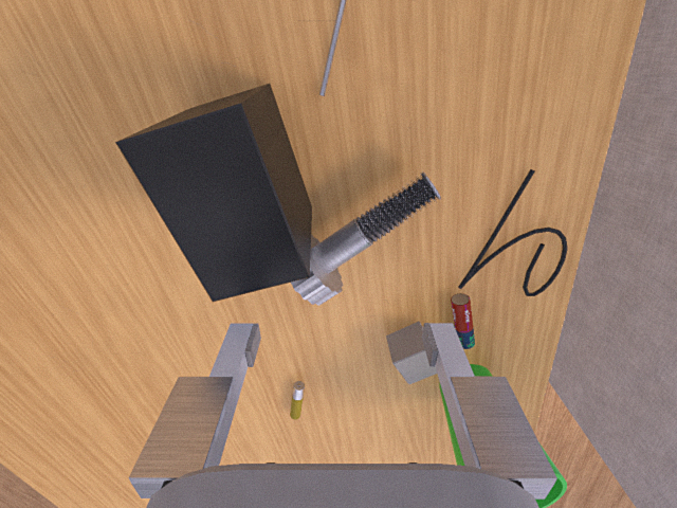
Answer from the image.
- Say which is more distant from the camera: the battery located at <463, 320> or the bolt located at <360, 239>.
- the battery
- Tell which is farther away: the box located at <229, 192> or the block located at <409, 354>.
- the block
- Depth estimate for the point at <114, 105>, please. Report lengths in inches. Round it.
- about 7 in
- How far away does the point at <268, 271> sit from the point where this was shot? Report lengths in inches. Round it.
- about 6 in
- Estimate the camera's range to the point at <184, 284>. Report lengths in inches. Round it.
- about 10 in
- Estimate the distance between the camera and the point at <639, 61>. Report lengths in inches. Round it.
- about 22 in
